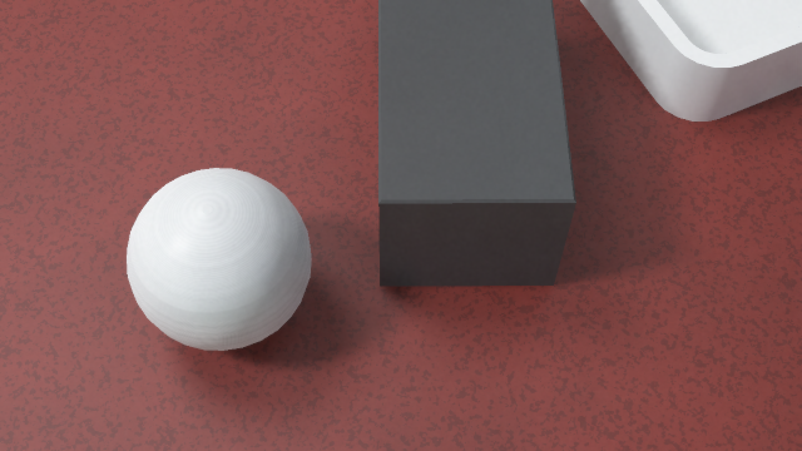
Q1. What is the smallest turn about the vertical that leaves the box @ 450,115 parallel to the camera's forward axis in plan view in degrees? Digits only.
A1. 2

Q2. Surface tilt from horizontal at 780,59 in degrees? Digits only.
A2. 90

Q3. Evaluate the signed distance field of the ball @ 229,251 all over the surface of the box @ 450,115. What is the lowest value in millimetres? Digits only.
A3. 22

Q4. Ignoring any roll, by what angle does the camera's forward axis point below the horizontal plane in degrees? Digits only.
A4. 58

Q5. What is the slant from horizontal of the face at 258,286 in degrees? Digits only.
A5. 56

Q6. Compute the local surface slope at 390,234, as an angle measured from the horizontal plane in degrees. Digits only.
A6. 90

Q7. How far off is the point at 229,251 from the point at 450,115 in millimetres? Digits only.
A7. 82

